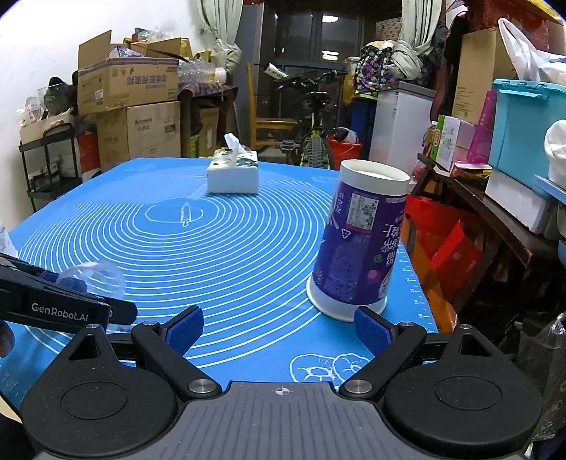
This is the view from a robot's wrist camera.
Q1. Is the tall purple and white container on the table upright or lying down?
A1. Standing upright

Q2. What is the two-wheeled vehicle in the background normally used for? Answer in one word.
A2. Riding

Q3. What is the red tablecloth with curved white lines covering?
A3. The cloth with curved white lines is blue, not red, and it covers the table.

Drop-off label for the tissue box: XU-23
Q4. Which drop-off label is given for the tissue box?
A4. The drop-off label for the tissue box is XU-23.

Q5. Which would the camera see as farther away: the blue mat located at (212, 248) or the spot located at (357, 248)?
A5. The blue mat

